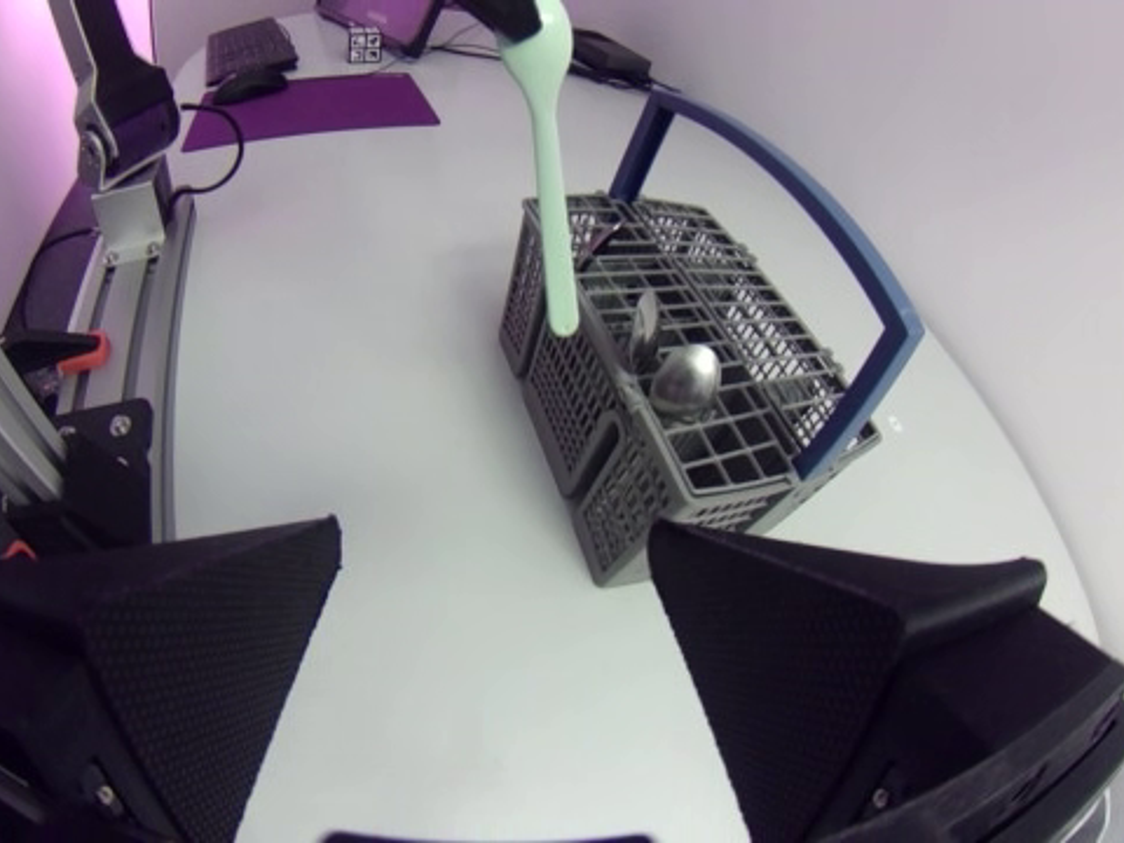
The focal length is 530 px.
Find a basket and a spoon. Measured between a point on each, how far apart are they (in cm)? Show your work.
Basket: pixel (722, 469), depth ≈ 21.3 cm
Spoon: pixel (687, 382), depth ≈ 21.3 cm
Difference in the image plane ≈ 4.1 cm
Depth difference = 21.3 − 21.3 = 0.0 cm
Total distance = √(difference in the image plane² + depth difference²) = √(4.1² + 0.0²) = 4.1 cm
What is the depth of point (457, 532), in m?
0.30
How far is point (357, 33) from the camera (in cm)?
76.2
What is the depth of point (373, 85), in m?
0.74
